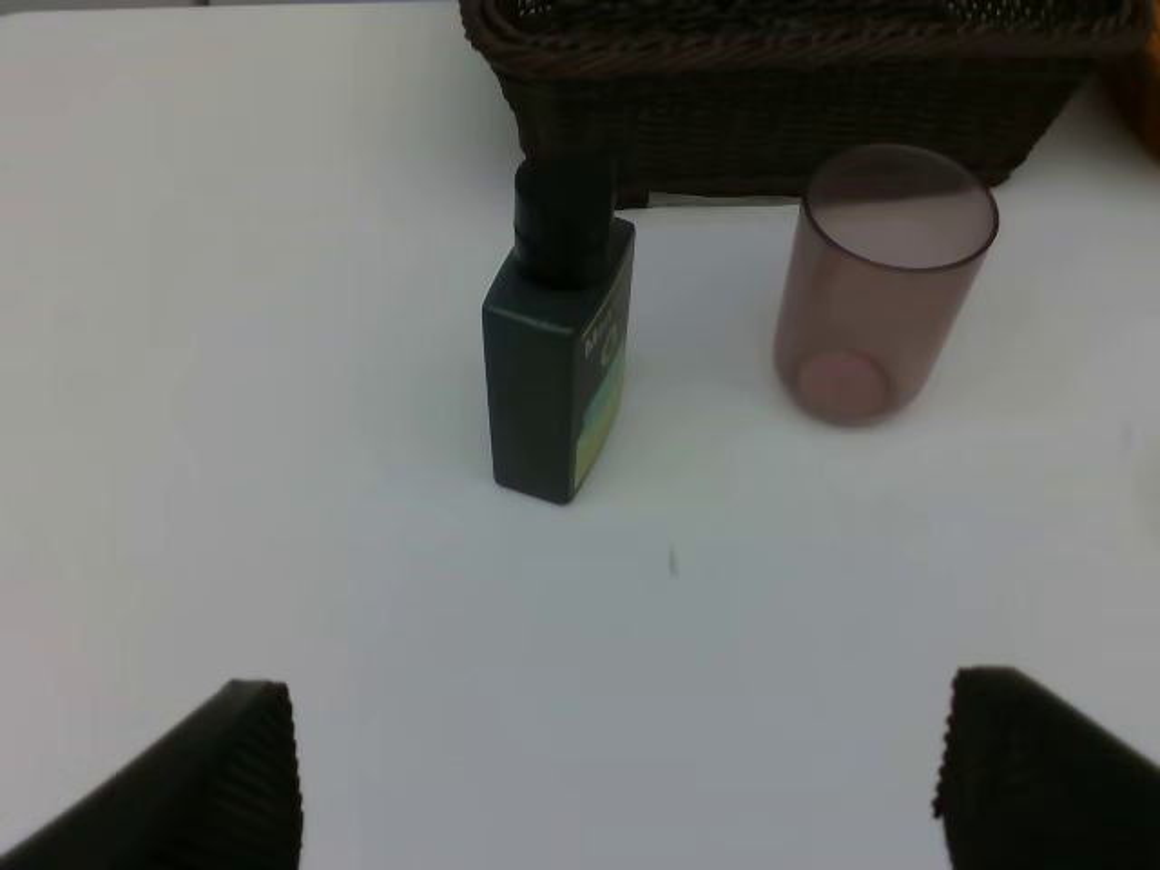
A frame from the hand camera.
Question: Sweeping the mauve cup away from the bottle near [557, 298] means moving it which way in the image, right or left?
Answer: right

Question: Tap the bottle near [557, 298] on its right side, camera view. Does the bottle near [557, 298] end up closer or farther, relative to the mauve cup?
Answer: farther

